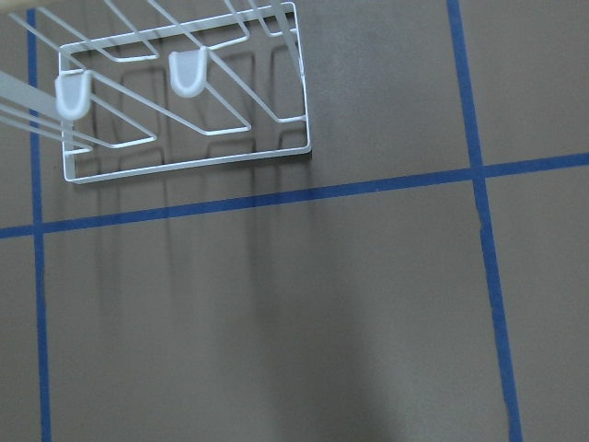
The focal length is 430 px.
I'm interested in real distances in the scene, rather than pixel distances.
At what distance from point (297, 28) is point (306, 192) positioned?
5.77 inches

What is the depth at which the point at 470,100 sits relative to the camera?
0.352 meters

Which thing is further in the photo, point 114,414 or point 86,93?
point 114,414

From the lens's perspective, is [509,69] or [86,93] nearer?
[86,93]

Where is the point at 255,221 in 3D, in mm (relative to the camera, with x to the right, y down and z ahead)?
(-35, 2, 373)

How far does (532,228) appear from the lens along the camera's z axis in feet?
1.108

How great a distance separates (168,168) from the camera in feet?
1.252

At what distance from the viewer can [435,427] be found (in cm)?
33.8

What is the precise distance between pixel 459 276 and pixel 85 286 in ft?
1.085

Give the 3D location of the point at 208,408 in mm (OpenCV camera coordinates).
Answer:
(-75, 163, 367)

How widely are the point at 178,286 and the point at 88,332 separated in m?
0.096

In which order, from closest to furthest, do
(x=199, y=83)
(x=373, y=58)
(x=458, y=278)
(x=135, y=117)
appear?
(x=199, y=83) → (x=458, y=278) → (x=373, y=58) → (x=135, y=117)

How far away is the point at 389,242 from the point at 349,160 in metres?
0.077

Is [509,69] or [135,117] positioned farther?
[135,117]

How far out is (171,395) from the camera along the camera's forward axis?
14.67 inches

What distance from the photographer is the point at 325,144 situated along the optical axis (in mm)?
367

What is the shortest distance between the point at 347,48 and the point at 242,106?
0.344 feet

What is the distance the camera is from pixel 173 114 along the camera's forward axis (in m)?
0.377

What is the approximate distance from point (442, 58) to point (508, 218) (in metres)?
0.144

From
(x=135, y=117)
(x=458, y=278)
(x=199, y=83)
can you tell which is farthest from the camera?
(x=135, y=117)

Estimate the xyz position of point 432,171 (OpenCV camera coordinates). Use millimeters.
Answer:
(113, -40, 353)

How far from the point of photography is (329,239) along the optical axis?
0.361m

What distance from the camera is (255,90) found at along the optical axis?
0.381 meters
